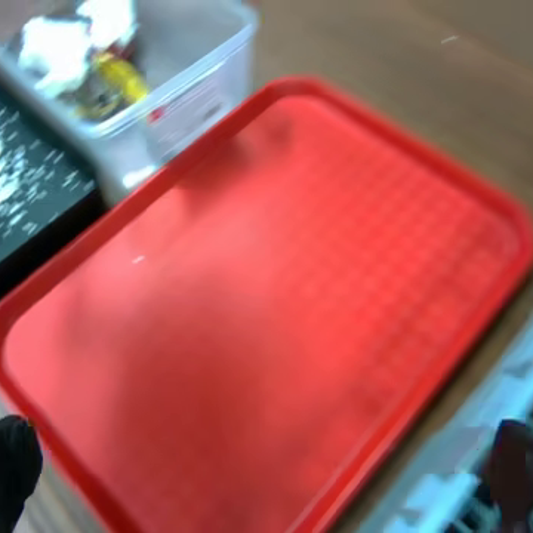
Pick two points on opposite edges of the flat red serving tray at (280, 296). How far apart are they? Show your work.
Physical span: about 41.0 cm
Opposite edges: (77, 486), (464, 168)
Span in the image = sqrt((464 - 77)^2 + (486 - 168)^2) = 501 px
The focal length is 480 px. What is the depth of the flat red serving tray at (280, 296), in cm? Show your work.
Depth = focal length * physical span / span in the image = 480 * 41.0 / 501 = 39.3 cm
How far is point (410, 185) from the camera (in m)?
0.444
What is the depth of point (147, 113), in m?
0.376
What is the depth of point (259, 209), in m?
0.440
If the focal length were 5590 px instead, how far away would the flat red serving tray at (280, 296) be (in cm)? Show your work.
Depth = focal length * physical span / span in the image = 5590 * 41.0 / 501 = 457.5 cm
